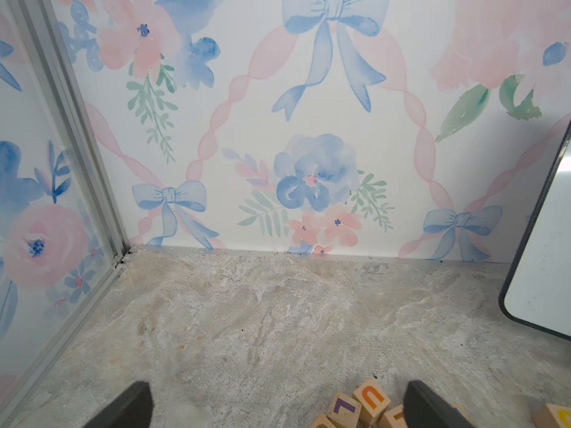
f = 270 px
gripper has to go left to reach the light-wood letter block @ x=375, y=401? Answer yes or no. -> no
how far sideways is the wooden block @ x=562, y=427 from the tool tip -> right 0.295 m
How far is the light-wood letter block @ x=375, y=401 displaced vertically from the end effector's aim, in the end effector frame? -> down 0.187 m
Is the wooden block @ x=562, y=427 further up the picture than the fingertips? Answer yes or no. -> no
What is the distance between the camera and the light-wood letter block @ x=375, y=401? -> 0.288 m
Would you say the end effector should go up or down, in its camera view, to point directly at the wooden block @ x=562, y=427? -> down
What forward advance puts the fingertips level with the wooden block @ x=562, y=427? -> 0.100 m
